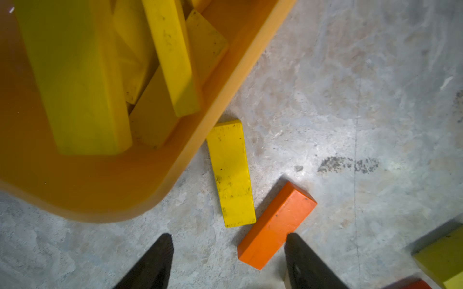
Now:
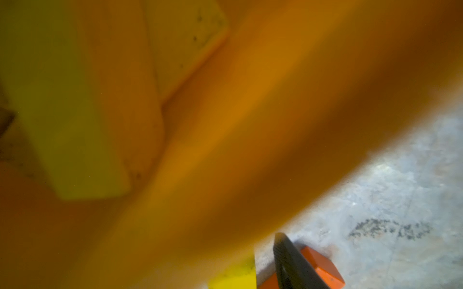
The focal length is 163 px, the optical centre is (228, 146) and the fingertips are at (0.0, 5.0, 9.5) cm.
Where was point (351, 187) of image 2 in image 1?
[311, 132]
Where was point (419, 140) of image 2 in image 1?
[349, 96]
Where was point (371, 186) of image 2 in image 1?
[325, 131]
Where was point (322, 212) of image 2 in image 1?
[294, 153]
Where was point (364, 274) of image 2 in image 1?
[337, 206]
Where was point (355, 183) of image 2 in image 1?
[313, 129]
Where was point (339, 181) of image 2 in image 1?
[302, 128]
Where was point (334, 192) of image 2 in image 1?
[300, 137]
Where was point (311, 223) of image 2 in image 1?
[289, 162]
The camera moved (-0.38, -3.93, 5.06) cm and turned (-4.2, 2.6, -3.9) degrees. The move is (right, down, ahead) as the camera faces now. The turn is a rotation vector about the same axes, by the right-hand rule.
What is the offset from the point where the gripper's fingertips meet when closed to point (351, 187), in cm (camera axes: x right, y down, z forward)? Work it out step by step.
Match in image 1: (311, 132)
Lens distortion: small
Without the rotation = (311, 132) rotated by (4.2, -2.6, 3.9) degrees = (304, 126)
Parallax in y = 126 - 187 = -61 px
Pixels from centre = 126 - 146 = -20 px
Depth = (focal length * move down - pixels from centre * move ahead) / parallax = (163 * (-3.93) - (-20) * 5.06) / (-61) = (-640.59 - (-101.2)) / (-61) = -539.39 / (-61) = 8.8 cm
Right of the camera = (x - centre x) * depth / focal length = (351 - 228) * 8.8 / 163 = 6.6 cm
Down from the camera = (y - centre y) * depth / focal length = (187 - 146) * 8.8 / 163 = 2.2 cm
From the fingertips = (right, down, depth) - fingertips = (6.6, 2.2, 8.8) - (0.0, 5.0, 9.5) = (6.6, -2.8, -0.7) cm
Between the fingers? no
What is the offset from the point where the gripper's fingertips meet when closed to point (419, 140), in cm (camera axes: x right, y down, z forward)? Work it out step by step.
Match in image 1: (349, 96)
Lens distortion: small
Without the rotation = (349, 96) rotated by (4.2, -2.6, 3.9) degrees = (344, 93)
Parallax in x = 344 - 419 = -75 px
Pixels from centre = 344 - 228 = 116 px
Depth = (focal length * move right - pixels from centre * move ahead) / parallax = (163 * (-0.38) - 116 * 5.06) / (-75) = (-61.94 - 586.96) / (-75) = -648.9 / (-75) = 8.7 cm
Right of the camera = (x - centre x) * depth / focal length = (419 - 228) * 8.7 / 163 = 10.2 cm
Down from the camera = (y - centre y) * depth / focal length = (140 - 146) * 8.7 / 163 = -0.3 cm
From the fingertips = (right, down, depth) - fingertips = (10.2, -0.3, 8.7) - (0.0, 5.0, 9.5) = (10.2, -5.3, -0.8) cm
Between the fingers? no
